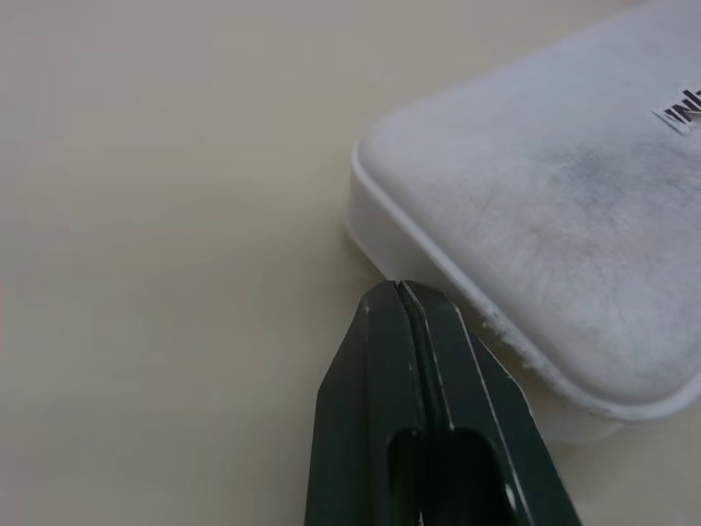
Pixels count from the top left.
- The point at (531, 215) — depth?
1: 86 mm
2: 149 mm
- 1
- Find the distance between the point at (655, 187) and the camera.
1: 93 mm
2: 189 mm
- 1
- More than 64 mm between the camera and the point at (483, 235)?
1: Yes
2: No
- 1
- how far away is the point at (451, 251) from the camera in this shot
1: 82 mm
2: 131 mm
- 1
